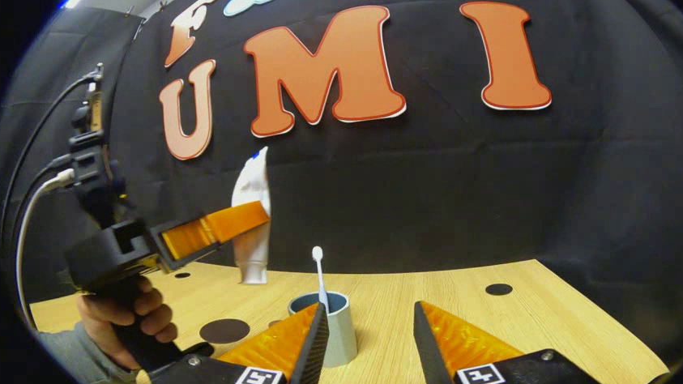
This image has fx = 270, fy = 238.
I want to know how far the surface at (404,96) is from the camera. [cm] Number only.
=> 46.7
Work out whether the surface at (420,317) or the surface at (306,282) is the more distant one.
=> surface at (306,282)
Which is nearer in depth, the surface at (527,317) or the surface at (296,17)?
=> surface at (527,317)
